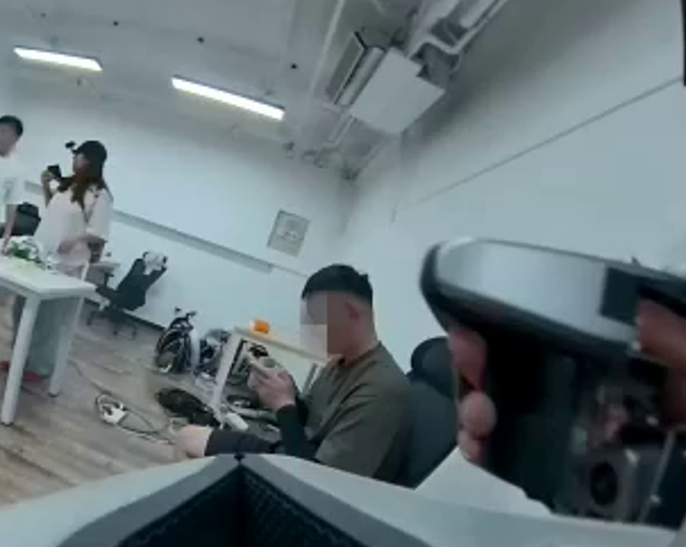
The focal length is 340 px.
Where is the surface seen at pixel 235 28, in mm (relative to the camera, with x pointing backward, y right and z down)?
(-2925, -930, -2485)

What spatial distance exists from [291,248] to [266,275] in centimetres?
52.5

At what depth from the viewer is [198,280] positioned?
4.34 meters

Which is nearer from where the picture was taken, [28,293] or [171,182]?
[28,293]

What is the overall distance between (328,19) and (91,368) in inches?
143.72

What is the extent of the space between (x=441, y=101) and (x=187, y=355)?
3457 millimetres

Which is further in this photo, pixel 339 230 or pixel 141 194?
pixel 339 230

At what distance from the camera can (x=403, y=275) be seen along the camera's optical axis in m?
2.83

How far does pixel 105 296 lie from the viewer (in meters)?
3.37

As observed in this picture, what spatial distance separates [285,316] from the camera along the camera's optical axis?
15.635ft

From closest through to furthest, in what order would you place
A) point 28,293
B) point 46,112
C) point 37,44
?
point 28,293 < point 37,44 < point 46,112

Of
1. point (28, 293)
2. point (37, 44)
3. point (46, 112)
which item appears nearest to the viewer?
point (28, 293)

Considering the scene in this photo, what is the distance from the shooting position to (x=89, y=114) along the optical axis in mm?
3768

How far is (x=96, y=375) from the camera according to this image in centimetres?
216.4

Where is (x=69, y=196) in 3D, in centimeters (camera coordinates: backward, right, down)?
(-168.5, -168.3, -52.4)

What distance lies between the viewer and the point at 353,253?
176.59 inches

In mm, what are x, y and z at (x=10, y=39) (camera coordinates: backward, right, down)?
(-2745, -4251, -3429)

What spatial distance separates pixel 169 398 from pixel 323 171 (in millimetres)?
3847

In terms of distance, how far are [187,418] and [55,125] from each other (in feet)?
14.98

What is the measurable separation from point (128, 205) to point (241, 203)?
62.31 inches

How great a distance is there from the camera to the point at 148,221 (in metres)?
4.09

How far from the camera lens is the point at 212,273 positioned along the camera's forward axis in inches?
173.78

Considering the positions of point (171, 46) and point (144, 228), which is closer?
point (171, 46)
